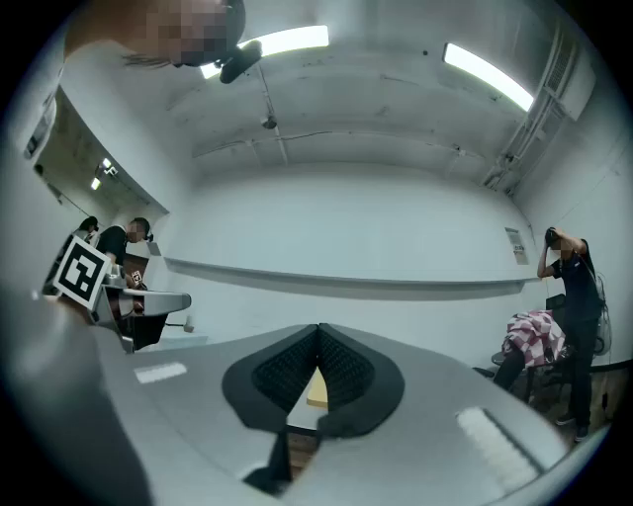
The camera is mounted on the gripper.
Estimate the distance between the camera and point x=403, y=272.
1.16 m

Point x=316, y=251 is how far from the camera?
1.33 m

From this vantage point, how far off is point x=415, y=184?
1.60 m

Does the camera see point x=324, y=192 from a shorter distance than point x=288, y=249? Answer yes or no.
No

Give me the range from the camera to point x=233, y=220.
1.61 m

